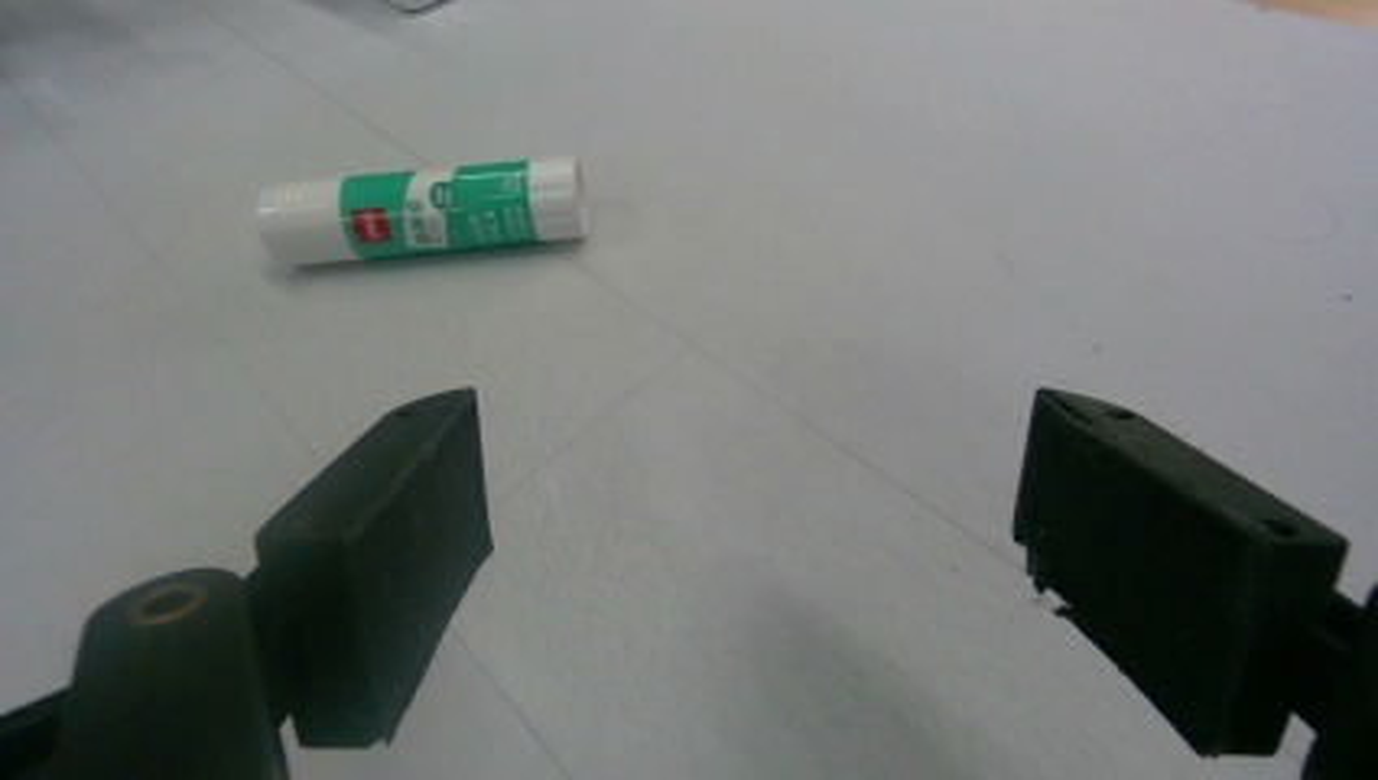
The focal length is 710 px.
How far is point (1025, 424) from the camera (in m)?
0.175
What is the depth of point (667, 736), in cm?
13.5
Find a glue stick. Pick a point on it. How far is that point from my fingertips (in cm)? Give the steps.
Where the fingertips would meet: pixel (743, 430), depth ≈ 11.2 cm
Glue stick: pixel (495, 203), depth ≈ 20.9 cm
Ahead = object depth − fingertip depth = 20.9 − 11.2 = 9.7 cm
Right of the fingertips ≈ -6.6 cm
Down from the fingertips ≈ -6.2 cm
Distance = √(ahead² + right² + down²) = √(9.7² + (-6.6)² + (-6.2)²) = 13.3 cm
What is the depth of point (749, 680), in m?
0.140
